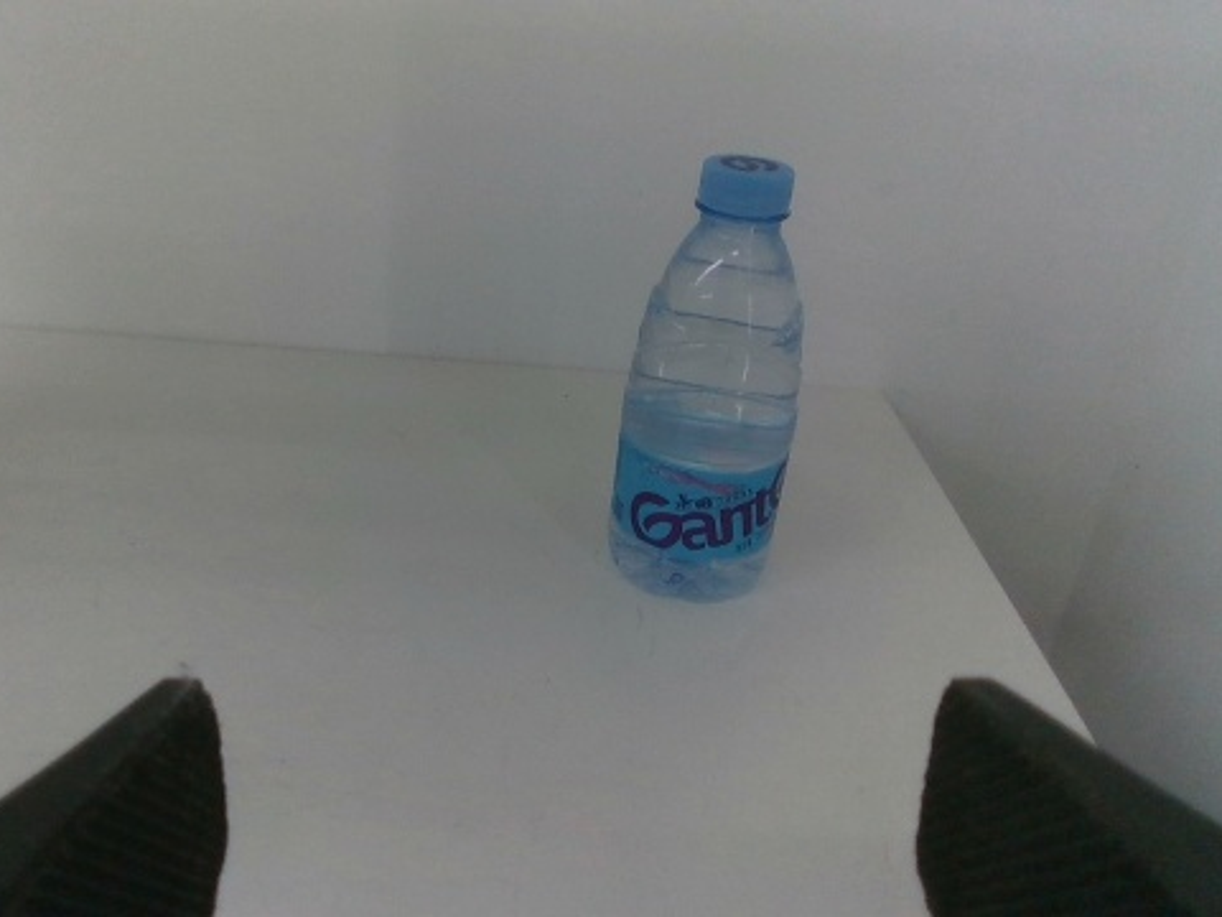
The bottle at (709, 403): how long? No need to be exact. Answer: Maybe 16 centimeters.
